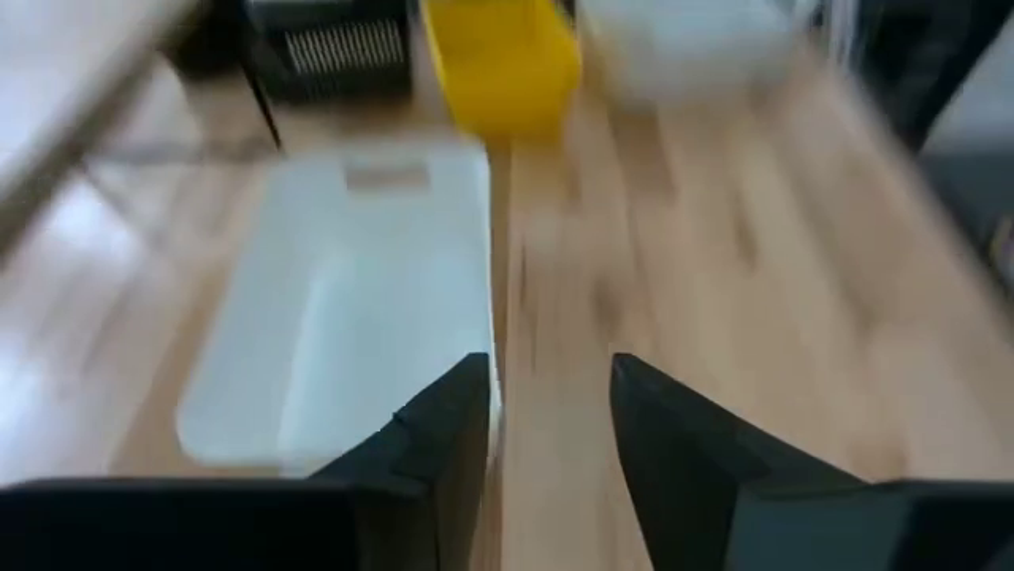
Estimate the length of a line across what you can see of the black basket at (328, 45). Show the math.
Physical size ≈ 16.6 cm
Edge pixels: (251, 53), (409, 46)
Apparent size = √((409 - 251)² + (53 - 46)²) = 158 px
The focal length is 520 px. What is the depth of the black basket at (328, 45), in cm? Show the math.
Distance from the camera = focal length × physical size / apparent size = 520 × 16.6 / 158 = 54.6 cm
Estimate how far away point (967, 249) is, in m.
0.37
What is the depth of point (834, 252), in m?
0.37
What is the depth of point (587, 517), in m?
0.26
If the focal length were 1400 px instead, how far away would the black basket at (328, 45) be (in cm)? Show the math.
Distance from the camera = focal length × physical size / apparent size = 1400 × 16.6 / 158 = 147.1 cm
